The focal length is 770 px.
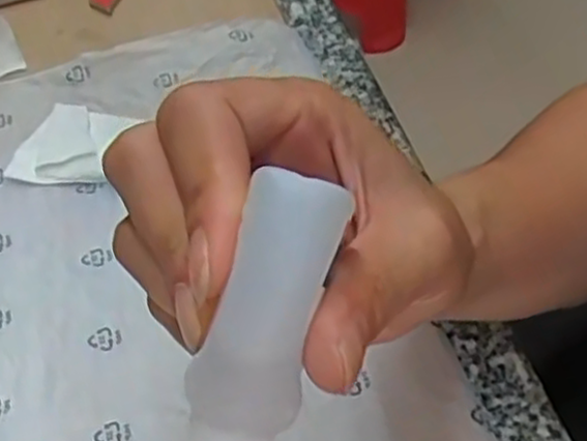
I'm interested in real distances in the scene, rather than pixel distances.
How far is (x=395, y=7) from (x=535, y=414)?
4.842 ft

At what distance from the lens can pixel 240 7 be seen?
1.421 ft

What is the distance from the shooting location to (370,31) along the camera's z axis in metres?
1.600

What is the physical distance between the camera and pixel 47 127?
0.351 meters

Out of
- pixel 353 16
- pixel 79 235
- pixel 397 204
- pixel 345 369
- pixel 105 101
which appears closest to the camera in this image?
pixel 345 369

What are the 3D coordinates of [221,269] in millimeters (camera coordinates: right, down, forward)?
(-13, 9, 141)

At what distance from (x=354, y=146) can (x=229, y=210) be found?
4.7cm

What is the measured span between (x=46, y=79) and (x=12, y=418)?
0.603ft

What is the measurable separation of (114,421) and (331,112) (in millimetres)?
144

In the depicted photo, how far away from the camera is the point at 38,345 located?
281mm

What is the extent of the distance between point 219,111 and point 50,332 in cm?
16.7

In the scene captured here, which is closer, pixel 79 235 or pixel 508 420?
pixel 508 420

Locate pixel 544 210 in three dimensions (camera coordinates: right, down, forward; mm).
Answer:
(82, -3, 258)

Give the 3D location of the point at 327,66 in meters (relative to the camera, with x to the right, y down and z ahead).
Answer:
(0.017, -0.079, 0.393)

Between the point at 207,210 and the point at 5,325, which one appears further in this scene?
the point at 5,325

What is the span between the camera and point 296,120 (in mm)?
169

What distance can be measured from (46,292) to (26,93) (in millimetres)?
125

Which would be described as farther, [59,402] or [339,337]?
[59,402]

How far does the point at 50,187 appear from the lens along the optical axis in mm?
330

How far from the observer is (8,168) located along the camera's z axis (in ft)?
1.101

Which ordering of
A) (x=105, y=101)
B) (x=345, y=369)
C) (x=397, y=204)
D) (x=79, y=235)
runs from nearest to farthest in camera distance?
(x=345, y=369), (x=397, y=204), (x=79, y=235), (x=105, y=101)

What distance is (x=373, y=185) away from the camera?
0.593ft

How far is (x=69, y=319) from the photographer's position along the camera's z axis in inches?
11.34
